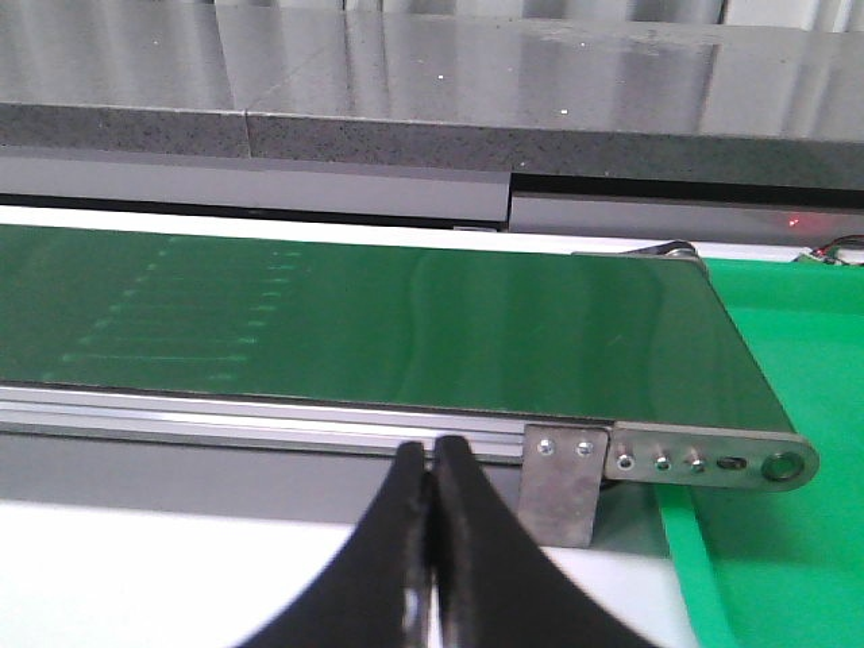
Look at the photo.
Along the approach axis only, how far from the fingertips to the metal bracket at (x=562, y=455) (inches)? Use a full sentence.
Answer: In the gripper's forward direction, the gap from the tips to the metal bracket at (x=562, y=455) measures 5.5in.
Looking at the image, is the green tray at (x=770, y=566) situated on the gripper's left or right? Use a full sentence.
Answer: For alignment with the green tray at (x=770, y=566), the direction of travel is right.
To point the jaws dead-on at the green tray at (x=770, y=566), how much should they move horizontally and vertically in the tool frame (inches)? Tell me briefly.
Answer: It's 5.7in right and 5.4in down in the gripper's frame.
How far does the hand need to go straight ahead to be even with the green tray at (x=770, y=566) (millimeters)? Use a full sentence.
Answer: The fingertips would come level with the green tray at (x=770, y=566) after a forward move of 139mm.
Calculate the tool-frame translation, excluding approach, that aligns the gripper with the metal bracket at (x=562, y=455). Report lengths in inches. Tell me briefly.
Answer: The gripper should go 2.0in right and 3.3in down.
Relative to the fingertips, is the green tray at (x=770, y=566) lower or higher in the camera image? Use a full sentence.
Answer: In the camera image, the green tray at (x=770, y=566) appears lower than the fingertips.
